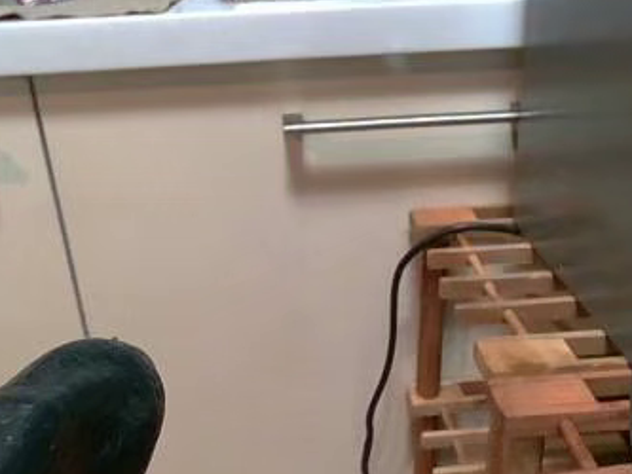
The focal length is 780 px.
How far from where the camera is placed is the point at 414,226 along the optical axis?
0.638m

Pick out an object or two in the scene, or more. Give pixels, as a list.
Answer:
- black cable (369,425)

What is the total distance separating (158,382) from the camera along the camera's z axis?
0.100 meters

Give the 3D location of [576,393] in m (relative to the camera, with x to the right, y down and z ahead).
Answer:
(0.139, 0.084, 0.405)

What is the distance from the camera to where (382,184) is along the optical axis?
25.01 inches

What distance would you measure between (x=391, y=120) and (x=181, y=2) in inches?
7.52

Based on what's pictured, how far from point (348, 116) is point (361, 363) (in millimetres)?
230

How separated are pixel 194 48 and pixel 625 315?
0.351 m

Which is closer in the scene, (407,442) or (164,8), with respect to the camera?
(164,8)

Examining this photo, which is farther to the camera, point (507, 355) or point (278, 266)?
point (278, 266)

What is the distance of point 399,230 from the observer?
65.2cm

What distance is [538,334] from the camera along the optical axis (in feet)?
1.609

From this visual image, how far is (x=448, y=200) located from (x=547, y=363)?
0.237 meters

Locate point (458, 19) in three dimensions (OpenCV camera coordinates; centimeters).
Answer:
(10.4, -15.8, 57.8)

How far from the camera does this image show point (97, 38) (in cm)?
57.2

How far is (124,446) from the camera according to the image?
3.52 inches

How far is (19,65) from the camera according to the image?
1.887ft
